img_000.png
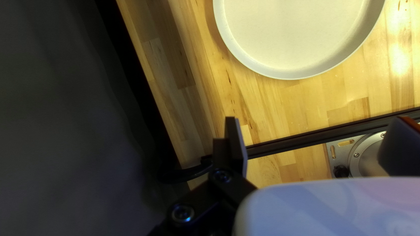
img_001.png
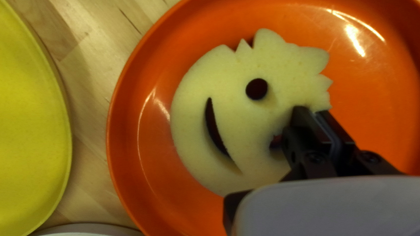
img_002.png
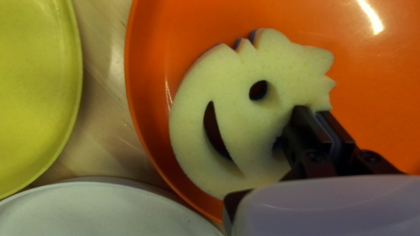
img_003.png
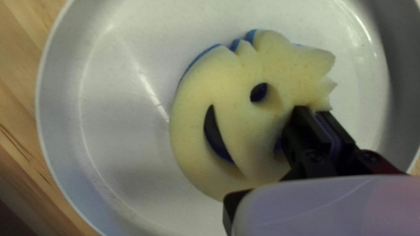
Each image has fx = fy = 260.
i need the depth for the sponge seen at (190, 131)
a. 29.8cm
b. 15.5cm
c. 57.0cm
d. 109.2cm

b.

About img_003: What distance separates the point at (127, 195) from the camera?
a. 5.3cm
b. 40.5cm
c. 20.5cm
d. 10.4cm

c.

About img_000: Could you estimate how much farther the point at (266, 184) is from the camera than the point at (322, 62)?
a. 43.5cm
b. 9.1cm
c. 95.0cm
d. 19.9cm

b.

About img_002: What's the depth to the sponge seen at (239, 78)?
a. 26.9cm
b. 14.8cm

b.

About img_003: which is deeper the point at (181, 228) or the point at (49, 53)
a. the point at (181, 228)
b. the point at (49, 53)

a.

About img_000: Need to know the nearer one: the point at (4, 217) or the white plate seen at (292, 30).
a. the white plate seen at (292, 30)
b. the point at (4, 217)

b.

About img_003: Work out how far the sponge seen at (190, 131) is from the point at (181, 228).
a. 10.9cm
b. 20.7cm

a.

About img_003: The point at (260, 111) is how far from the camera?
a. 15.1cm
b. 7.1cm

a.

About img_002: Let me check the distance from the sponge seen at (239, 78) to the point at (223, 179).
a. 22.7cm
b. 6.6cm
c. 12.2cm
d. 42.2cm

b.

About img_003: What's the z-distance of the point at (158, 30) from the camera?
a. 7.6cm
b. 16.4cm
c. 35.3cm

b.

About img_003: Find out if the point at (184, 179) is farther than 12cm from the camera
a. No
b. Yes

b.

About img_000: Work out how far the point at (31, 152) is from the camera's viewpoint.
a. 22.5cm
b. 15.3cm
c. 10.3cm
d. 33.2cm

d.

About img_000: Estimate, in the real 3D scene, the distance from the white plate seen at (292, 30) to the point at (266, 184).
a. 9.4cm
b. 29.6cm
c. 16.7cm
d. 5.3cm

b.

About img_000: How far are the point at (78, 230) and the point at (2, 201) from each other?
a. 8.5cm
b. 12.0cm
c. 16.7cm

b.

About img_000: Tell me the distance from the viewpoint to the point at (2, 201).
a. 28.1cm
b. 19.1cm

a.

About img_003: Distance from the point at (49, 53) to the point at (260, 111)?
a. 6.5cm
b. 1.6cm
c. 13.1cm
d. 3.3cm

c.

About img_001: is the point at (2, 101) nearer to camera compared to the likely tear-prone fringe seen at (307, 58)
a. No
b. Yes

a.

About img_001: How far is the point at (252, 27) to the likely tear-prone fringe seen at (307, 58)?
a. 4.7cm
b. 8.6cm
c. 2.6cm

a.

